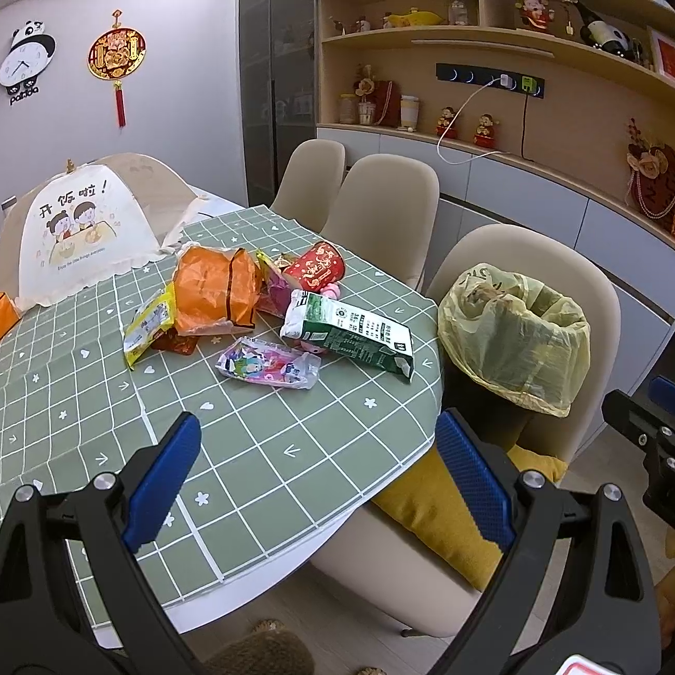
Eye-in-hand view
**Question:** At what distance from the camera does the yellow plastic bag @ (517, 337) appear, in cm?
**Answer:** Its depth is about 34.1 centimetres.

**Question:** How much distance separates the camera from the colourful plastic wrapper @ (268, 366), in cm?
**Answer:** That's 36.9 centimetres.

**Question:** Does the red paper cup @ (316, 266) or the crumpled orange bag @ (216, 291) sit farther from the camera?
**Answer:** My answer is the red paper cup.

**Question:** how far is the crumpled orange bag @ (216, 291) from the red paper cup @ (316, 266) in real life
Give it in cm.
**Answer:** 15.2 centimetres or so.

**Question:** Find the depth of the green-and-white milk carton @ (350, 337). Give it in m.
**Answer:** Somewhere near 0.354 metres.

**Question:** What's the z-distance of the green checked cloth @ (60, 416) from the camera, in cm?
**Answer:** Looks like 30.0 centimetres.

